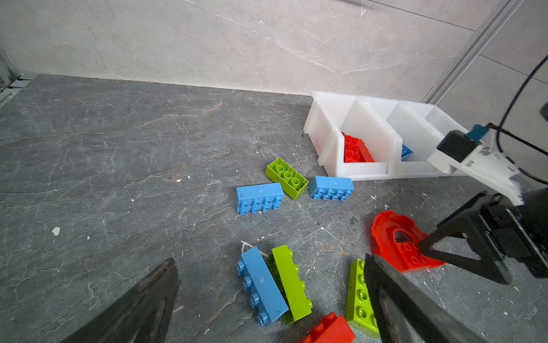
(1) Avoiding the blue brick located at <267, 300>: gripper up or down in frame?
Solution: Up
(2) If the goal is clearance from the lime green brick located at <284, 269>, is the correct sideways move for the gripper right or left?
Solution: Left
